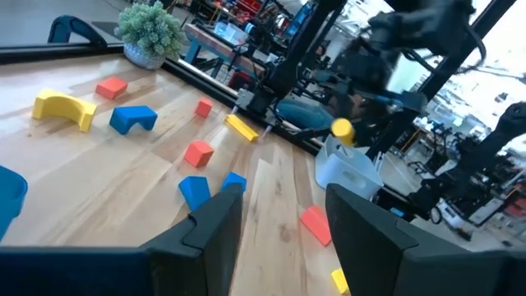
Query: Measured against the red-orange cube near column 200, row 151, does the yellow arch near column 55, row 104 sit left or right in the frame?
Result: left
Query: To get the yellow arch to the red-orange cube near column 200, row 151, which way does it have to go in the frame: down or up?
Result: down
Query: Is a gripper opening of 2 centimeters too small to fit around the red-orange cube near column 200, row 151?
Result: yes
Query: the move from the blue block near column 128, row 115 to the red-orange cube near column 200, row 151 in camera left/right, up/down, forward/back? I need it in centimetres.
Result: 9.7 right; 5.3 down; 3.0 forward
